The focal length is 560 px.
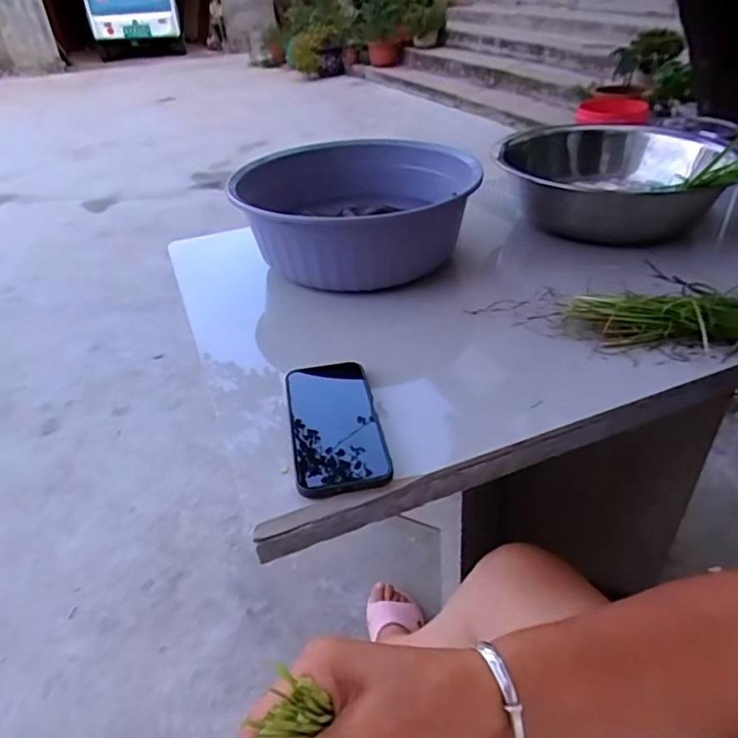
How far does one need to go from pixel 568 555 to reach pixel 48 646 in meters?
1.00

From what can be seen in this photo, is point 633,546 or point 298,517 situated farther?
point 633,546

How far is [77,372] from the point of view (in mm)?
1724

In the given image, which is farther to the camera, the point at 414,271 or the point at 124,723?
the point at 124,723

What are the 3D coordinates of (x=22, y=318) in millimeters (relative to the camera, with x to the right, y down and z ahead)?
(-1298, -192, 2106)

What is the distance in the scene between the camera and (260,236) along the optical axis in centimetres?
69.0

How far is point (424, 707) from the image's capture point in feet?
0.82

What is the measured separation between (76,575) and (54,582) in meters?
0.04

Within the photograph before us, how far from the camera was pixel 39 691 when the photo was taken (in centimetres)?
98.8

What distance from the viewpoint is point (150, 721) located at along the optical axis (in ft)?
3.09

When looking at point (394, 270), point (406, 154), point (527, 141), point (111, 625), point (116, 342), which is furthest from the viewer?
point (116, 342)

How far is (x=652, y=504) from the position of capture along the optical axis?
0.94 meters

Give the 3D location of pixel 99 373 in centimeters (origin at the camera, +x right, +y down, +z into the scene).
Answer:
(-82.4, 1.2, 171.9)

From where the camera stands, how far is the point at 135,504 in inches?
51.30

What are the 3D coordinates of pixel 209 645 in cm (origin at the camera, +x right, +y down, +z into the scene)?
(-28.7, 49.7, 101.0)

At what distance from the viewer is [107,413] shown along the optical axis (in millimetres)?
1602

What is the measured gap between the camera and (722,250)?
0.88m

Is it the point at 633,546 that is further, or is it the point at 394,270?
the point at 633,546

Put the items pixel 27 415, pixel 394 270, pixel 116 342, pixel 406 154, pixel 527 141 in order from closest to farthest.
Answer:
pixel 394 270, pixel 406 154, pixel 527 141, pixel 27 415, pixel 116 342

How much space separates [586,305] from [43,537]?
4.124ft

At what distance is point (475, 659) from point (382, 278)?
0.48 metres

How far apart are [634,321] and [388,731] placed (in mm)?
486

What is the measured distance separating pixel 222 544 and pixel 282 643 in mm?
237
